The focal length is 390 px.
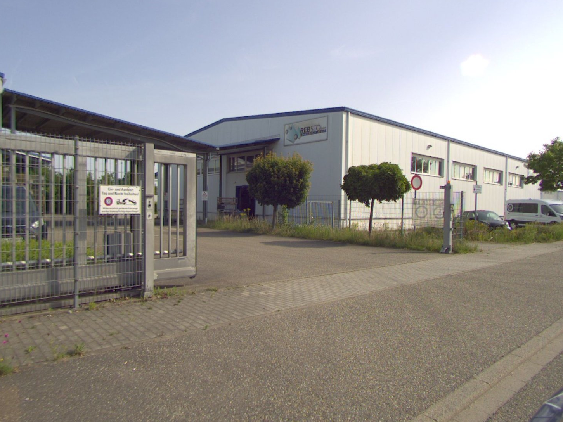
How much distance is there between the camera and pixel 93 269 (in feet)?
17.2

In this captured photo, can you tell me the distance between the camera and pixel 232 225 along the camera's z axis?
21.7m

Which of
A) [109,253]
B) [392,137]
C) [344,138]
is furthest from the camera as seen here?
[392,137]

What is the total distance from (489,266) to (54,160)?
10044 mm

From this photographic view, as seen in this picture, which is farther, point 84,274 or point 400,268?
point 400,268

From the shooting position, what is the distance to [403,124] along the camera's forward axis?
99.3 ft

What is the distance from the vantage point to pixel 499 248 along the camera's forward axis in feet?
48.5

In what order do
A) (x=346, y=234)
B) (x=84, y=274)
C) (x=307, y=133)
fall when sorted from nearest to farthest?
1. (x=84, y=274)
2. (x=346, y=234)
3. (x=307, y=133)

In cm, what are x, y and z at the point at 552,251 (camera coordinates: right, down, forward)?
(969, 139, 1478)

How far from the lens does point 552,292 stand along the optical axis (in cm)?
757

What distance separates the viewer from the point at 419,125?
3149 cm

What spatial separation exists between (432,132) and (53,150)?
1307 inches

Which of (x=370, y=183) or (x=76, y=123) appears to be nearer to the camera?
(x=370, y=183)

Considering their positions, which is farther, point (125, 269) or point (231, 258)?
point (231, 258)

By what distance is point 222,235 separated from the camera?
17.5 metres

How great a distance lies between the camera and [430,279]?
26.4 feet

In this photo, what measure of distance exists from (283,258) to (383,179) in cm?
623

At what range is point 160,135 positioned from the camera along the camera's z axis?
23.6 meters

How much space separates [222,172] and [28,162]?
3006 centimetres

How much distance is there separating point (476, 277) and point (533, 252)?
7.09 meters

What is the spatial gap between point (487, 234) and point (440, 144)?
1733 centimetres

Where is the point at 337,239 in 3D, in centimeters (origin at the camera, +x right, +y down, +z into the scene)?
(230, 116, 1638)

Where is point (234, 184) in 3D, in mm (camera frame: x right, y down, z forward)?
(-4101, -2267, 33268)
